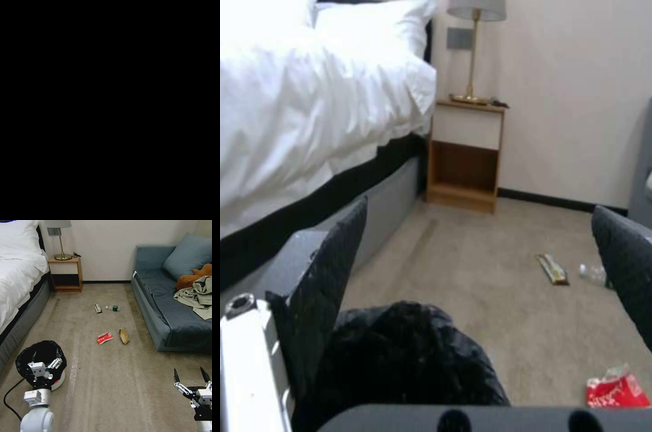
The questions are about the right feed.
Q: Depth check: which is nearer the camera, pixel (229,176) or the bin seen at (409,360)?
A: the bin seen at (409,360)
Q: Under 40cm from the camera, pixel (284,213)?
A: no
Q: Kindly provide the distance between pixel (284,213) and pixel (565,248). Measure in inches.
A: around 45.7in
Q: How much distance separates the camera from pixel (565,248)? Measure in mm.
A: around 1338mm
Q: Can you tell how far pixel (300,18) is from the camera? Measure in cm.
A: around 174.5cm
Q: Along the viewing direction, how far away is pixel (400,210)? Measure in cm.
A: around 139.9cm
